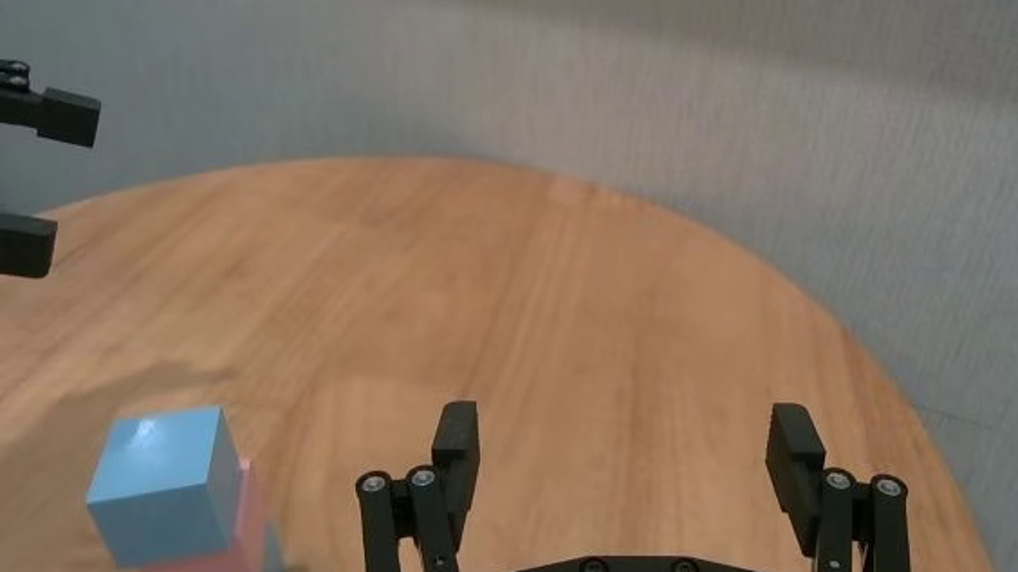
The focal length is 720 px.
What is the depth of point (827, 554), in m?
0.126
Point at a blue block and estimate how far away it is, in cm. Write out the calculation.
Pixel: (166, 482)
Edge pixels: (86, 500), (241, 474)
Size in pixels = √((241 − 86)² + (500 − 474)²) = 157 px
True size ≈ 4.4 cm
Depth = focal length × true size ÷ size in pixels = 720 × 4.4 ÷ 157 = 20.2 cm
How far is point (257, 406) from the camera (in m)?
0.337
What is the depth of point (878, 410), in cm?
35.1
